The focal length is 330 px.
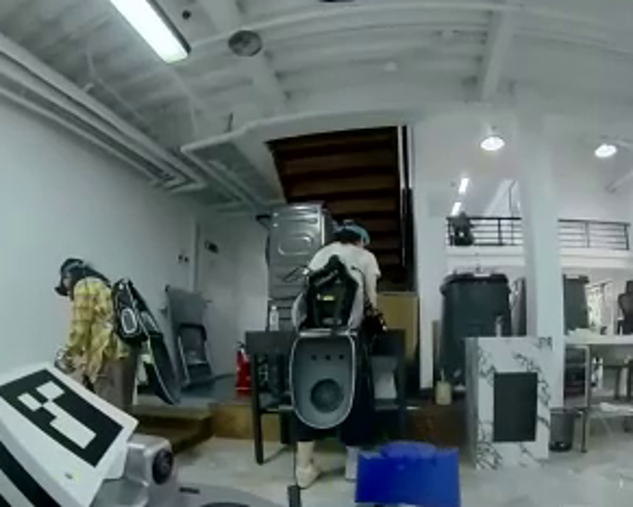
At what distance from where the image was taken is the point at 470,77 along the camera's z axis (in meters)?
2.420

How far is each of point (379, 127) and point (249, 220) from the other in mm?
2363

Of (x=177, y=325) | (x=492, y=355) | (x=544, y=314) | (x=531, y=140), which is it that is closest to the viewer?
(x=492, y=355)

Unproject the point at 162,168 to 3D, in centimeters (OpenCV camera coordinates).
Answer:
(-152.6, -87.3, 328.6)

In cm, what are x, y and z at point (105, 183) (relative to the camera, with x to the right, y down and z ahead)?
(-192.7, -70.2, 292.5)

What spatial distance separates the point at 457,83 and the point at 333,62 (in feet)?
3.259

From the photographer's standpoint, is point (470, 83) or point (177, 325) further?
point (177, 325)

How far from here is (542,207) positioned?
6.822 feet

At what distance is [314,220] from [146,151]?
1635mm

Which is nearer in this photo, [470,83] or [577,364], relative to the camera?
[577,364]

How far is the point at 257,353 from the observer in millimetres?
1993

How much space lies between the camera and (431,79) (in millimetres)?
2525

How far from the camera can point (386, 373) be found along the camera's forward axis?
232.1 cm

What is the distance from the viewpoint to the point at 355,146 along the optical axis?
3.261 m

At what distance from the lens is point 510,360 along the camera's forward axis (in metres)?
1.528

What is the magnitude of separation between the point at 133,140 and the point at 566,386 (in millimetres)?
4073

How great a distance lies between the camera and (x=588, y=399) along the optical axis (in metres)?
1.504

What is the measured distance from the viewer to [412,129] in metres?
2.851

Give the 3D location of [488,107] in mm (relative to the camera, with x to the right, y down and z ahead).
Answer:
(1303, -1234, 2402)

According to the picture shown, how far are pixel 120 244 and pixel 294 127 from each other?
6.227 feet

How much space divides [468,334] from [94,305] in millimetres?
2564

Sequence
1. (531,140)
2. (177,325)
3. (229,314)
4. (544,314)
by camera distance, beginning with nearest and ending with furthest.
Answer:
1. (544,314)
2. (531,140)
3. (177,325)
4. (229,314)
